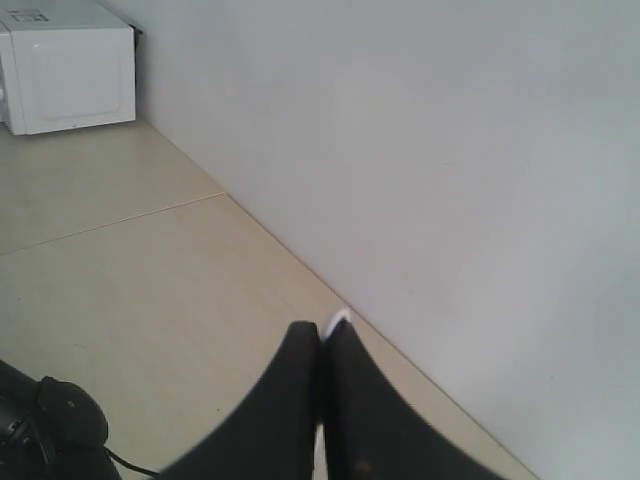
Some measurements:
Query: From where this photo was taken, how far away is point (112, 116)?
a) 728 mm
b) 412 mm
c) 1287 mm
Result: c) 1287 mm
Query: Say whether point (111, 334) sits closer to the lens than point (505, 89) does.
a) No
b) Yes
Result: a) No
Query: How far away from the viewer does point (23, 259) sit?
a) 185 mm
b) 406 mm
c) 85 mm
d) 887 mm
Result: d) 887 mm
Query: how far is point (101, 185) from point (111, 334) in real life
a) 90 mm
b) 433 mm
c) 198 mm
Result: b) 433 mm
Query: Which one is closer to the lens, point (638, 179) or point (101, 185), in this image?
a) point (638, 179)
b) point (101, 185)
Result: a) point (638, 179)
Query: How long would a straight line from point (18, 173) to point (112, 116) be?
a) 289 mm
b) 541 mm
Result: a) 289 mm
